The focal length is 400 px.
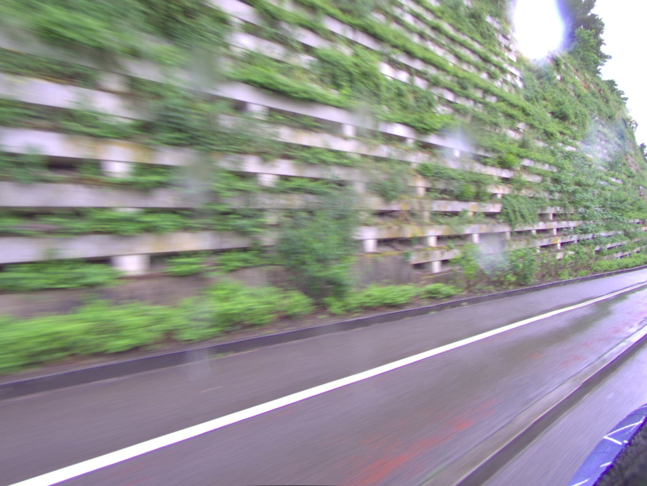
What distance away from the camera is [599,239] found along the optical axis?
19850mm

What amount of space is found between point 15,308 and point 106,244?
1.13 meters

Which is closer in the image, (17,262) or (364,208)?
(17,262)

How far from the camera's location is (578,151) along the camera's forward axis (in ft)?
77.7

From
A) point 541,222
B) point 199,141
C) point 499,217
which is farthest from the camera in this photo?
point 541,222

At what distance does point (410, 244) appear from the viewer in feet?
31.2

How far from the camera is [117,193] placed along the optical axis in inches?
192

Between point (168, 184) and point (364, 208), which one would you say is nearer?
point (168, 184)

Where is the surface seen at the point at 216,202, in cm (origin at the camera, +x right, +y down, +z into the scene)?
(-156, -57, 578)

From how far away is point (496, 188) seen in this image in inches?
515

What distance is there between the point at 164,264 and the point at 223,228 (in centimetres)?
94

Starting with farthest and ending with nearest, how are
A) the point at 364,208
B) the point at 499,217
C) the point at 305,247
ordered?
the point at 499,217, the point at 364,208, the point at 305,247

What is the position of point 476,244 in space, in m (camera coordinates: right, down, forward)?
(3.50, 0.02, 9.55)

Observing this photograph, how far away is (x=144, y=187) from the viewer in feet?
16.6

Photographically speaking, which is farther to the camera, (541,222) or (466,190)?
(541,222)

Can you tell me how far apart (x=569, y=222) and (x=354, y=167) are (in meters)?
13.7

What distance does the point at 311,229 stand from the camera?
667 centimetres

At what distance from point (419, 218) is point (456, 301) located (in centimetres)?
256

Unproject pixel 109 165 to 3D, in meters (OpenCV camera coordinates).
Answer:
(-2.74, -0.95, 4.95)

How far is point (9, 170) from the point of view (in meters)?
4.15

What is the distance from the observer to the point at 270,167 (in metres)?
6.75

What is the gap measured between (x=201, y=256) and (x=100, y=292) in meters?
1.36

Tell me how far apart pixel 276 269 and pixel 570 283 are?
33.4 feet
